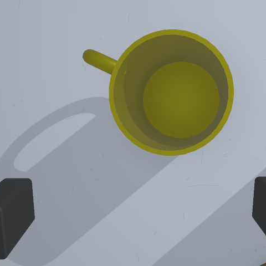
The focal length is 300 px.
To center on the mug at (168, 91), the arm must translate right.
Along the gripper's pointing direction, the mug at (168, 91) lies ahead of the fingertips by 16.6 cm.
